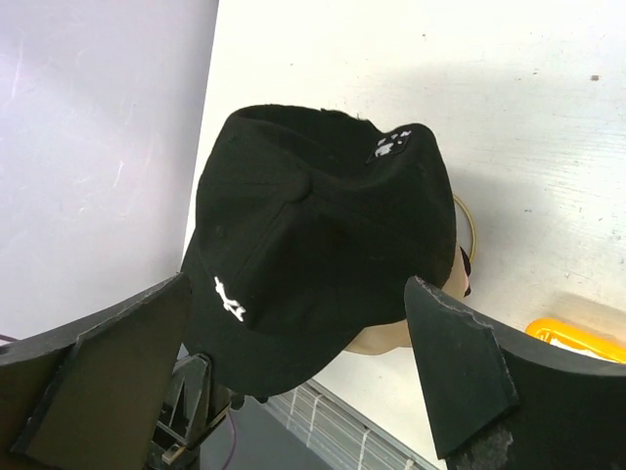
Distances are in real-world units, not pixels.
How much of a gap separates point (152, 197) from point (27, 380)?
884 millimetres

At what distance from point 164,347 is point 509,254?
0.408 metres

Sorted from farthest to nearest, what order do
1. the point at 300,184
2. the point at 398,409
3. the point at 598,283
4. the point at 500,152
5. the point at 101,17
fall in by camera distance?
the point at 101,17 > the point at 398,409 > the point at 500,152 > the point at 598,283 > the point at 300,184

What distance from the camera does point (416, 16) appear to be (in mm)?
502

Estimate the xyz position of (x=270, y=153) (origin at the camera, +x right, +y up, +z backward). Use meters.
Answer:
(-0.026, 0.054, -0.237)

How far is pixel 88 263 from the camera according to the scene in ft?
2.693

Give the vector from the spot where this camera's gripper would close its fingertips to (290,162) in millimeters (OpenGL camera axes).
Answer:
(-7, 64, -83)

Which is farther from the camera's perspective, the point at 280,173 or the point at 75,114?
the point at 75,114

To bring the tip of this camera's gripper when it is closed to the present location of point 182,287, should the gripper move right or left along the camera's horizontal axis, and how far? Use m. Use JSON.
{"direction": "left", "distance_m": 0.042}

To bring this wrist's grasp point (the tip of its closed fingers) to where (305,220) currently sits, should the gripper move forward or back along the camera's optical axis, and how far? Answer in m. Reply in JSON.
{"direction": "forward", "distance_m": 0.074}

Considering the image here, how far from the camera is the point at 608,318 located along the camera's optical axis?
37.0cm

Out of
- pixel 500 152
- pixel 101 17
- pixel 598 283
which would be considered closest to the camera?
pixel 598 283

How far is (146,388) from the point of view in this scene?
0.110 meters

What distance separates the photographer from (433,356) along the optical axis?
0.115 meters

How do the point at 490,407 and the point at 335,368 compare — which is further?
the point at 335,368

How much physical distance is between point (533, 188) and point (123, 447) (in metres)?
0.440

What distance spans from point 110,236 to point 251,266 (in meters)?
0.725

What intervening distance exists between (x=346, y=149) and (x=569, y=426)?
236mm

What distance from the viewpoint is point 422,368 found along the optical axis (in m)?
0.127

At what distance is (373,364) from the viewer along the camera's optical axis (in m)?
0.554

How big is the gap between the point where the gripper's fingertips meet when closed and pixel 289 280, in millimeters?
99

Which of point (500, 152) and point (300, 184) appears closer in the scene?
point (300, 184)

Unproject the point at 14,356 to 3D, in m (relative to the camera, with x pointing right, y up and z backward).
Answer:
(-0.055, -0.021, -0.070)

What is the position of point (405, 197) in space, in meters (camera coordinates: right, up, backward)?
(0.057, 0.027, -0.238)

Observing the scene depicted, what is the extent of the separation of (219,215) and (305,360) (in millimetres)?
134

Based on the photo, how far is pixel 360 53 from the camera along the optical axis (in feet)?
1.848

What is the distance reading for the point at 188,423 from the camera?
0.337 meters
